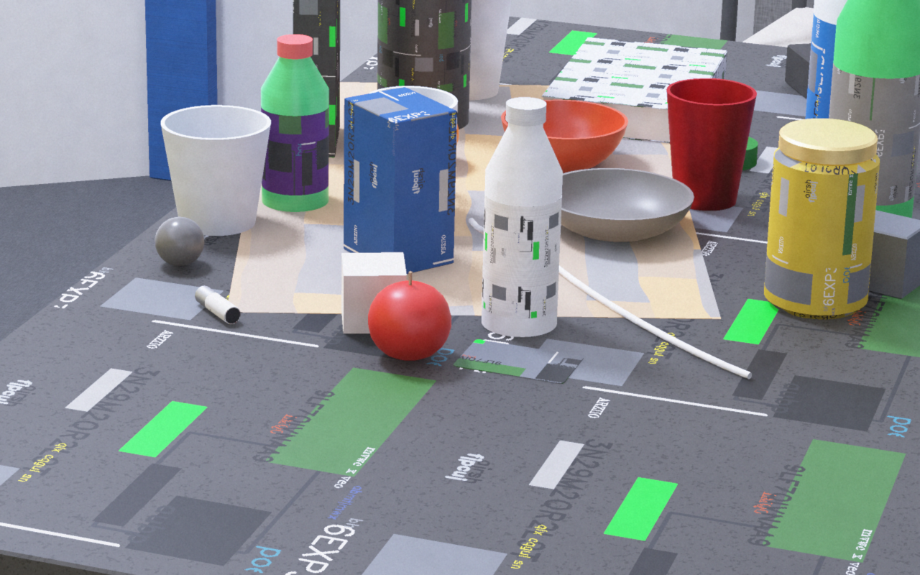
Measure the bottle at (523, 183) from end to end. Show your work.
Real size ≈ 18.3 cm
Edges: (518, 336), (526, 97)
Size in the image = √((526 − 518)² + (336 − 97)²) = 239 px
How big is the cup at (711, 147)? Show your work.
Real size ≈ 11.9 cm
Edges: (711, 78), (711, 210)
Size in the image = 210 − 78 = 132 px
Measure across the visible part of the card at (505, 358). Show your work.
Real size ≈ 8.5 cm
Edges: (464, 352), (573, 370)
Size in the image = √((573 − 464)² + (370 − 352)²) = 110 px
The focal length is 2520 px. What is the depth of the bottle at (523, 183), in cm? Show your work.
Distance = focal length × real size / size in the image = 2520 × 18.3 / 239 = 193.0 cm
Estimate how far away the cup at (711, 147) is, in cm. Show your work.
Distance = focal length × real size / size in the image = 2520 × 11.9 / 132 = 227.2 cm
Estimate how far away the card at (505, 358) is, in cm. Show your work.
Distance = focal length × real size / size in the image = 2520 × 8.5 / 110 = 194.7 cm
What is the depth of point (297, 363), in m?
1.866
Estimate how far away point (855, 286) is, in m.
1.960
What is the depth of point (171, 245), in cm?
202.0
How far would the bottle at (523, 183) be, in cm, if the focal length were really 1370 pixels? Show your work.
Distance = focal length × real size / size in the image = 1370 × 18.3 / 239 = 104.9 cm
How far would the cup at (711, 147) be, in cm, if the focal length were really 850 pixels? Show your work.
Distance = focal length × real size / size in the image = 850 × 11.9 / 132 = 76.6 cm
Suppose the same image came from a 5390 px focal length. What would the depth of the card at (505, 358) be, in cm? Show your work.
Distance = focal length × real size / size in the image = 5390 × 8.5 / 110 = 416.5 cm
